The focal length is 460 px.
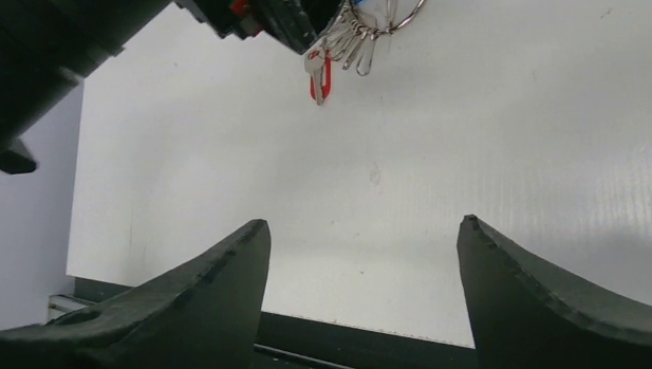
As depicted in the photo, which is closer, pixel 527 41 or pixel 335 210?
pixel 527 41

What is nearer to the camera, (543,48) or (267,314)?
(543,48)

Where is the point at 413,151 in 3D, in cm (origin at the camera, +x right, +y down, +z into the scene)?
(6.3, -2.3, 32.2)

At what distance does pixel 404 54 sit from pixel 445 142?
7.8cm

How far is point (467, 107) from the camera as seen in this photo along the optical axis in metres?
0.30

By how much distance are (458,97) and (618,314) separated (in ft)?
0.82

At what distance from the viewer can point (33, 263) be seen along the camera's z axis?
0.76 meters

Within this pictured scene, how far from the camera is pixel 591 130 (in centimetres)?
24.2

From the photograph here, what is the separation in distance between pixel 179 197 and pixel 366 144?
0.27 metres

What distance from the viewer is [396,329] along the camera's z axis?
318 mm

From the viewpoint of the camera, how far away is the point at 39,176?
761mm

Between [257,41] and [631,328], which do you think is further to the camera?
[257,41]

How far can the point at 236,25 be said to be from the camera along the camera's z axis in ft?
0.65

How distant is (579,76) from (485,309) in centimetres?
19.5

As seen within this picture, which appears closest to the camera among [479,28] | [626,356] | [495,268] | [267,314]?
[626,356]

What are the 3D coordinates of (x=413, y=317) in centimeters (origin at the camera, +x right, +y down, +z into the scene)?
(6.0, 9.1, 31.0)

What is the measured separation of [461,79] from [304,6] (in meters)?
0.15

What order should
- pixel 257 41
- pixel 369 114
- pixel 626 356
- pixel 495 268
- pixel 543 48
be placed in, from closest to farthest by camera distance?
1. pixel 626 356
2. pixel 495 268
3. pixel 543 48
4. pixel 369 114
5. pixel 257 41

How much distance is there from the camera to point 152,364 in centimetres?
7.2

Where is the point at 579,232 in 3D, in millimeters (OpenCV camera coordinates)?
(141, 27, 242)

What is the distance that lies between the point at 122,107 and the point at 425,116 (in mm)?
498

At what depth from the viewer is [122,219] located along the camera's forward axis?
62.7 cm

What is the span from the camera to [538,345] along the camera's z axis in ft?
0.26
